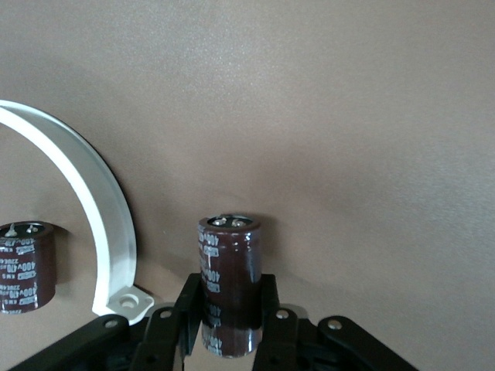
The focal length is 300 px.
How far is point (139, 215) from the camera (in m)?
0.17
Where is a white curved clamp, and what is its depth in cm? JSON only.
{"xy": [81, 165], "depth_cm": 15.1}
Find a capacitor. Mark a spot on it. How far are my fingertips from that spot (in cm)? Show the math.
Where the fingertips would meet: pixel (231, 302), depth ≈ 16.4 cm
Capacitor: pixel (28, 270), depth ≈ 16.6 cm
Ahead = object depth - fingertip depth = 16.6 - 16.4 = 0.2 cm
Right of the fingertips ≈ -11.4 cm
Down from the fingertips ≈ -1.7 cm
Total distance = √(ahead² + right² + down²) = √(0.2² + (-11.4)² + (-1.7)²) = 11.5 cm
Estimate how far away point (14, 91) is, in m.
0.17
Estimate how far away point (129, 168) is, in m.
0.17
